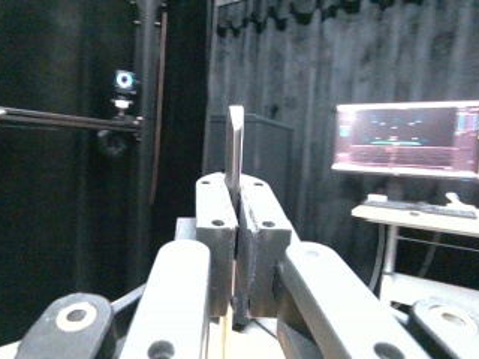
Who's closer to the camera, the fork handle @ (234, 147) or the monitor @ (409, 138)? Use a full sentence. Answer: The fork handle @ (234, 147) and the monitor @ (409, 138) differ in depth, and the closer of them is the fork handle.
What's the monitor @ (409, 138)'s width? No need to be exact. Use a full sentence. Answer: Measured across, the monitor @ (409, 138) comes to 34 cm.
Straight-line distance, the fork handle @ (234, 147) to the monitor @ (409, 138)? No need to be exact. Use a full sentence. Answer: The vector from the fork handle @ (234, 147) to the monitor @ (409, 138) has a length of 179 cm.
